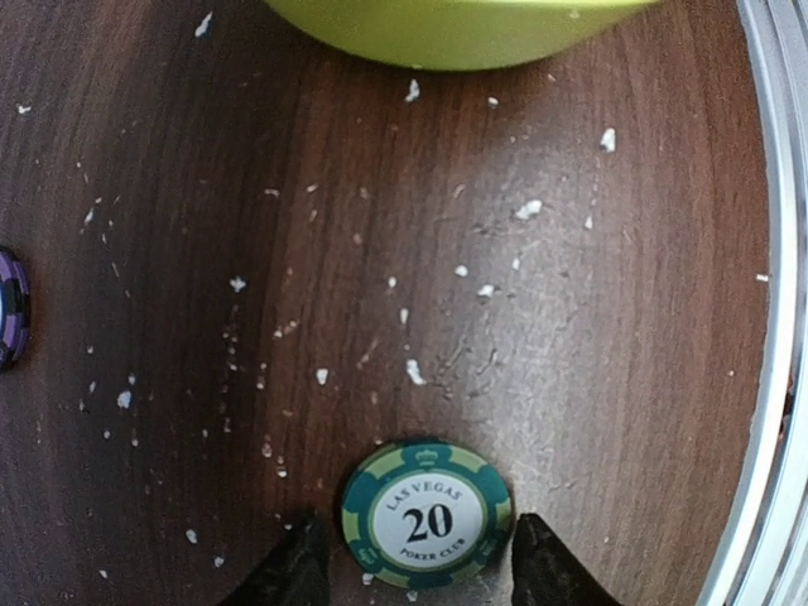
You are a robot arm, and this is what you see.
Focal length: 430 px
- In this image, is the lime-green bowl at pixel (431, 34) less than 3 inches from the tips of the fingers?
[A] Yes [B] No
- [B] No
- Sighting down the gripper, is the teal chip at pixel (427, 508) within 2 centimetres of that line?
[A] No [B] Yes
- [B] Yes
